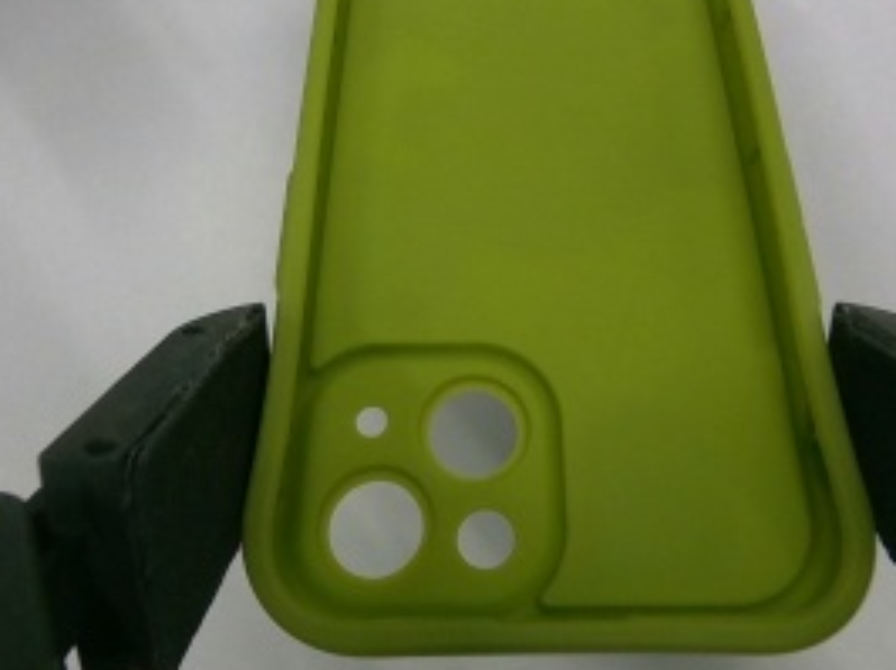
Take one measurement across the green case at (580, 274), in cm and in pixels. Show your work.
True size ≈ 6.8 cm
Opposite edges: (281, 274), (810, 274)
Size in pixels = 810 - 281 = 529 px
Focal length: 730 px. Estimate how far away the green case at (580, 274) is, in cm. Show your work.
Distance = focal length · true size / size in pixels = 730 · 6.8 / 529 = 9.4 cm
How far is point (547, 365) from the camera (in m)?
0.09
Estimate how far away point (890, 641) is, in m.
0.14
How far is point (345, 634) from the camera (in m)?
0.08
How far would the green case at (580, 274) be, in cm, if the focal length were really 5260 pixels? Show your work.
Distance = focal length · true size / size in pixels = 5260 · 6.8 / 529 = 67.6 cm
